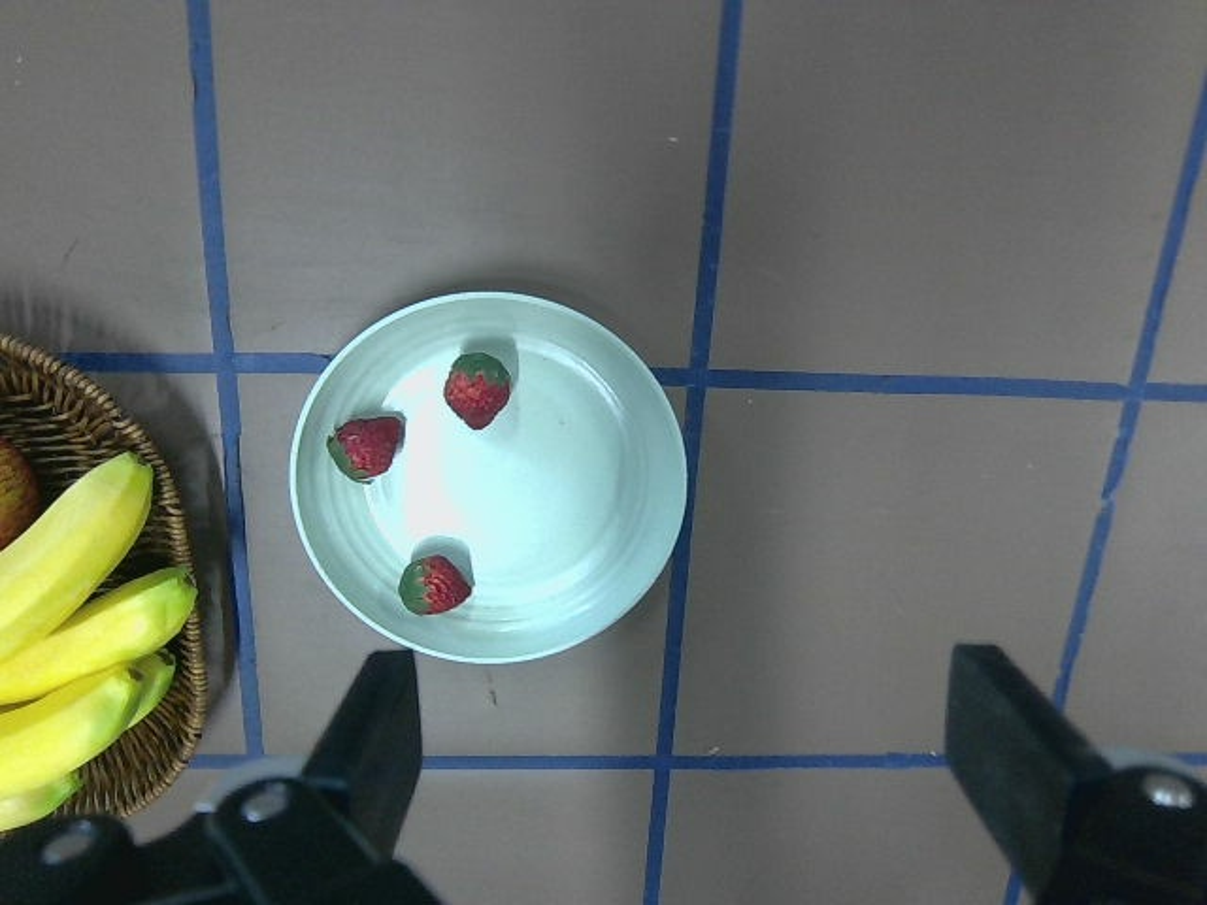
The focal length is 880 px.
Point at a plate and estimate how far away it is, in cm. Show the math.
Pixel: (555, 504)
Edges: (291, 477), (685, 477)
Size in the image = 685 − 291 = 394 px
Physical size ≈ 19.5 cm
Distance = focal length × physical size / size in the image = 880 × 19.5 / 394 = 43.6 cm
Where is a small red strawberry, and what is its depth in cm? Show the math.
Pixel: (476, 387)
Edges: (454, 364), (501, 410)
Size in the image = √((501 − 454)² + (410 − 364)²) = 66 px
Physical size ≈ 3.1 cm
Distance = focal length × physical size / size in the image = 880 × 3.1 / 66 = 41.3 cm
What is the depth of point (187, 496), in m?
0.46
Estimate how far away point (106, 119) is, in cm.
40.2
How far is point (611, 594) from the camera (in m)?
0.47
